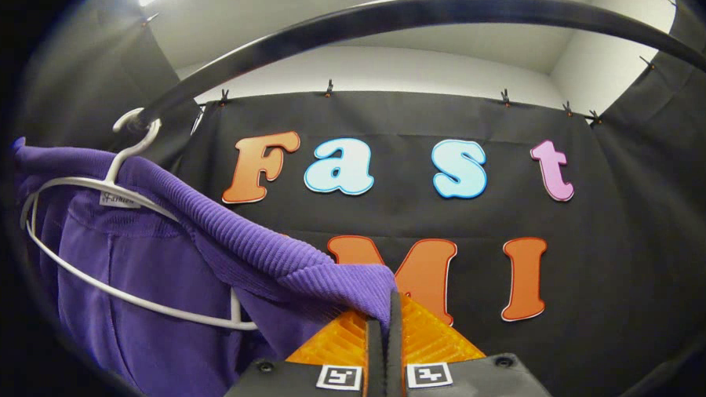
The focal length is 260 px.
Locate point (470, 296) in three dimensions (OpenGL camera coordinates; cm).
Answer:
(31.6, -31.7, -59.7)

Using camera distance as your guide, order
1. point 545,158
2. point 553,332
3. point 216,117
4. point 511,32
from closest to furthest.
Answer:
point 553,332
point 545,158
point 216,117
point 511,32

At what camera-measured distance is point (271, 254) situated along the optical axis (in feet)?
0.439

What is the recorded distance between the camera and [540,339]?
498 mm

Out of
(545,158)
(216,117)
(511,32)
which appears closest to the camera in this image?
(545,158)

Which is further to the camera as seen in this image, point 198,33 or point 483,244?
point 198,33

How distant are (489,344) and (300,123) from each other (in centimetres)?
111.1

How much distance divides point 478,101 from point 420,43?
137.8 centimetres

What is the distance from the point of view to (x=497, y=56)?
1.687m

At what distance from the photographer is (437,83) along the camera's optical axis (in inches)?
63.85

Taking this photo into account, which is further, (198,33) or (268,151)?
(198,33)

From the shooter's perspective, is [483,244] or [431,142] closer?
[483,244]

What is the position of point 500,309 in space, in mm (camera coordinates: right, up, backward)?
(407, -371, -566)

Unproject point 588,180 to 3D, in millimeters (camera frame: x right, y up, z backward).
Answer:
(930, 68, -670)

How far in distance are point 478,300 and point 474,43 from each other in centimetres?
227.1

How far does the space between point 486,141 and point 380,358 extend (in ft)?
3.071

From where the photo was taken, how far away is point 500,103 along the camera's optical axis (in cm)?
90.8

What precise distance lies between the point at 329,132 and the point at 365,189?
1.042 feet

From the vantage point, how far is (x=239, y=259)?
0.484 feet

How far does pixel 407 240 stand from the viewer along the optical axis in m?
0.689

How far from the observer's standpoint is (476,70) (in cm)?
168.3

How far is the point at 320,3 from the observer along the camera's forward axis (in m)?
1.411

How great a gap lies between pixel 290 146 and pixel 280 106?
0.294m
